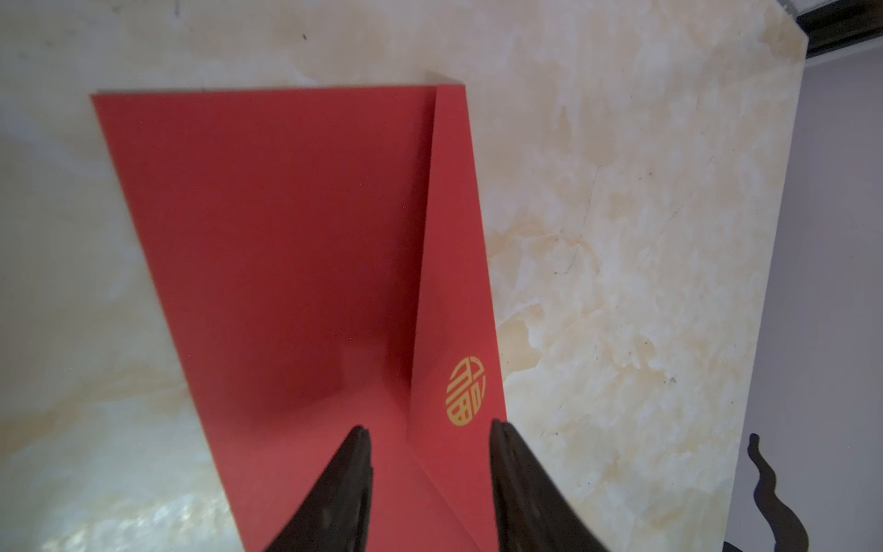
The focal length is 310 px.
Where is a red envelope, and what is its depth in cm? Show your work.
Pixel: (301, 200)
Edges: (173, 337), (490, 298)
Size in pixels = sqrt((490 - 173)^2 + (337 - 298)^2) = 319 px
Physical size ≈ 11.5 cm
Distance = focal length * physical size / size in pixels = 310 * 11.5 / 319 = 11.2 cm
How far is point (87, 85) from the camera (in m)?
0.079
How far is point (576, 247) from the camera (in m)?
0.168
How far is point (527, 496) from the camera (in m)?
0.067
